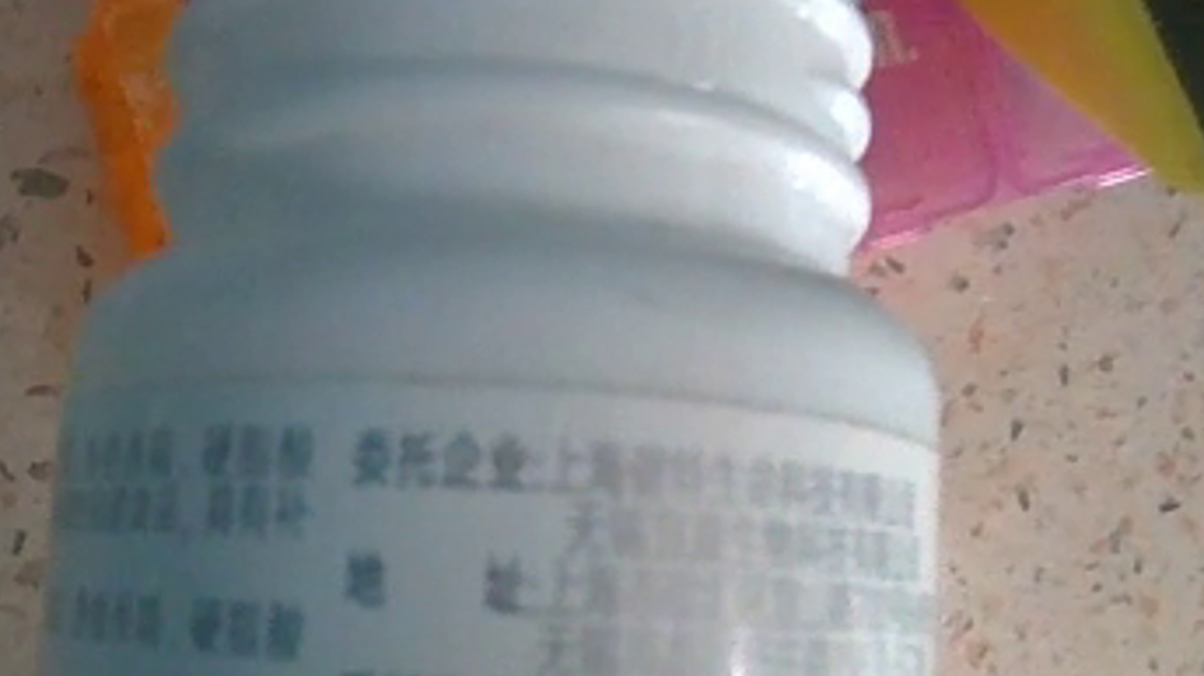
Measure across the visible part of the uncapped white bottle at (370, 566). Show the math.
Actual span: about 4.2 cm
Opposite edges: (52, 557), (934, 584)
Span in the image = sqrt((934 - 52)^2 + (584 - 557)^2) = 882 px
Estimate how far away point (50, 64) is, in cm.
13.4
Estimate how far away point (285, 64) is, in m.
0.062
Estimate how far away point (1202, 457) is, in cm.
17.2
